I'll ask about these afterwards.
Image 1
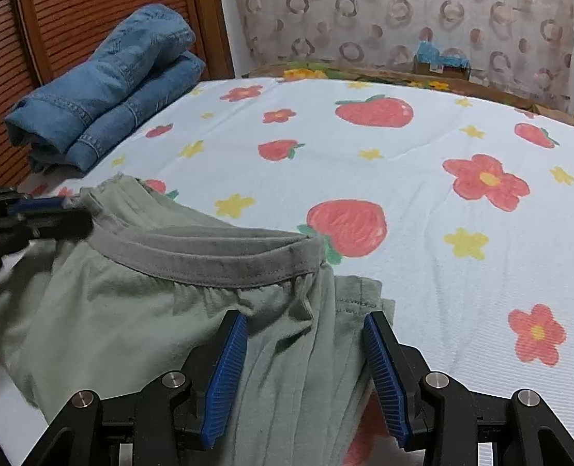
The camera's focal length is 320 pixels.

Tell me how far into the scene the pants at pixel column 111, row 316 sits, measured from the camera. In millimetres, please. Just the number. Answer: 145
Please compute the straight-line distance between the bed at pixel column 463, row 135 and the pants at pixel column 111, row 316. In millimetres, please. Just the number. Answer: 340
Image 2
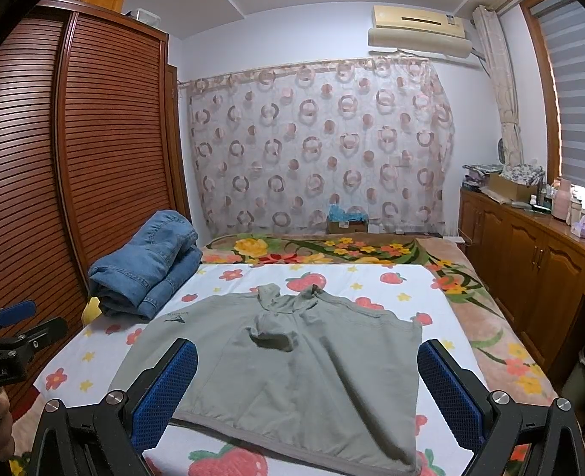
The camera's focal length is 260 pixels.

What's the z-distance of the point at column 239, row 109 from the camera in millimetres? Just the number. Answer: 2077
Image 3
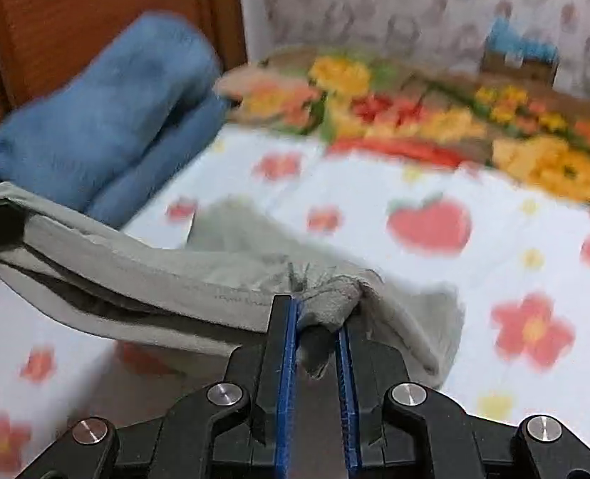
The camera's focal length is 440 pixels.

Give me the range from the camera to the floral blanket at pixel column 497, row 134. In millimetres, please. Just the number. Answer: 1022
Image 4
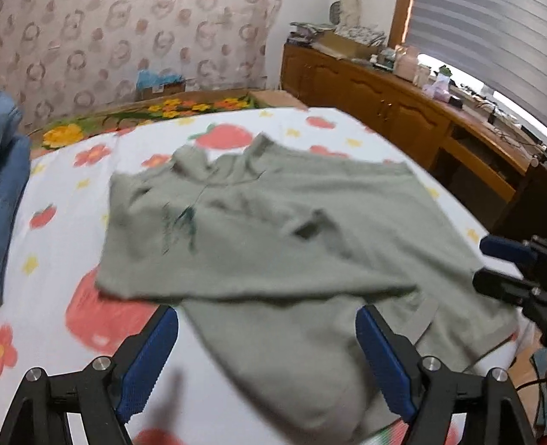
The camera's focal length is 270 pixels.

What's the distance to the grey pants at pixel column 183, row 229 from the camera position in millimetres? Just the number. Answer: 186
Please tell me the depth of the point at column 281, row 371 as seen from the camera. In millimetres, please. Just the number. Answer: 127
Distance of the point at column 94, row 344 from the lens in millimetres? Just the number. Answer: 122
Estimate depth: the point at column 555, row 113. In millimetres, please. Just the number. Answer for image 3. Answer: 1109
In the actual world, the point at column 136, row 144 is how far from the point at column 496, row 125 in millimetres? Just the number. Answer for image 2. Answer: 2493
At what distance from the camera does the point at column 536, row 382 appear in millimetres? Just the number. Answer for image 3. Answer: 283
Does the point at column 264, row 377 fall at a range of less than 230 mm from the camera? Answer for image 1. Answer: Yes
